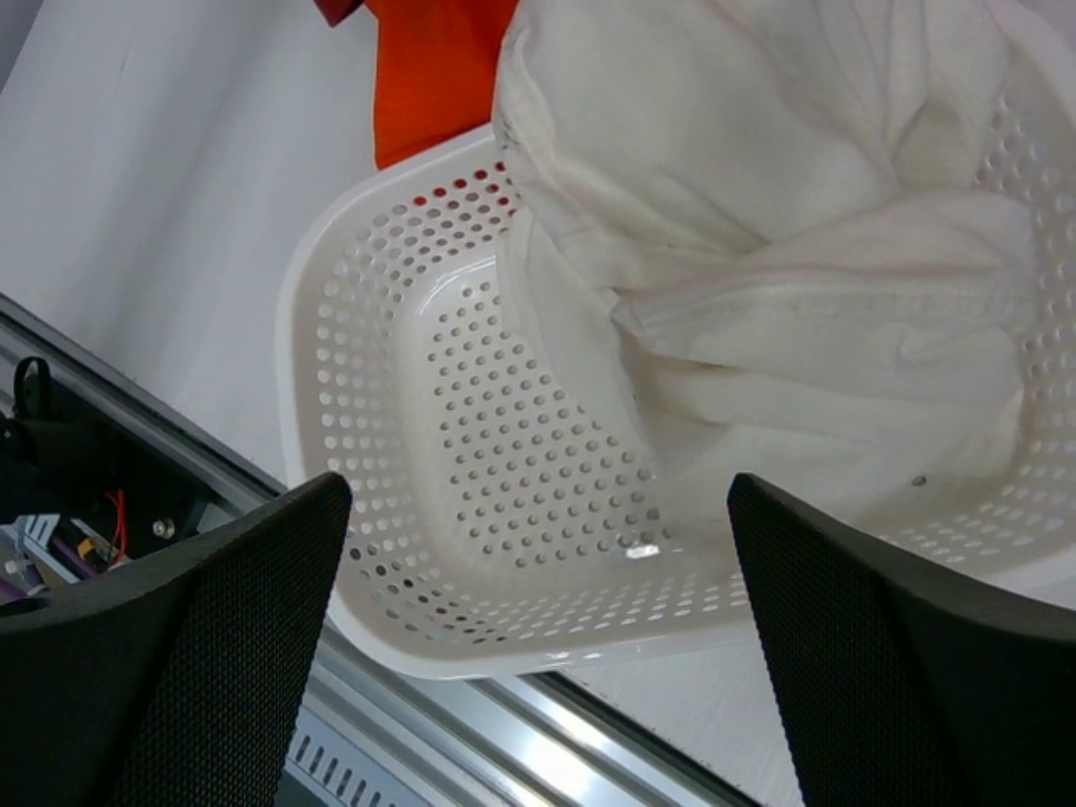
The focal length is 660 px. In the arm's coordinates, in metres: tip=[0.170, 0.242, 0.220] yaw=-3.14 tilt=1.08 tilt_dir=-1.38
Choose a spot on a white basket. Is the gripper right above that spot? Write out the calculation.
White basket: pixel (510, 550)
Spot straight below the gripper: (662, 498)
Offset right in the picture ≈ -0.091 m
Offset up in the picture ≈ -0.026 m
Picture right, in the arm's axes = (cos(yaw), sin(yaw)) = (cos(-3.14), sin(-3.14)) = (-1.000, -0.002)
Picture up, in the arm's axes = (-sin(yaw), cos(yaw)) = (0.002, -1.000)
Move = offset right × picture right + offset up × picture up = -0.091 × (-1.000, -0.002) + (-0.026) × (0.002, -1.000) = (0.091, 0.026) m
New position = tip + move = (0.170, 0.242) + (0.091, 0.026) = (0.261, 0.268) m
Length of the move = √(0.091² + 0.026²) = 0.095 m
Lined up (within 0.02 m)? 0.095 ≥ 0.02, so no
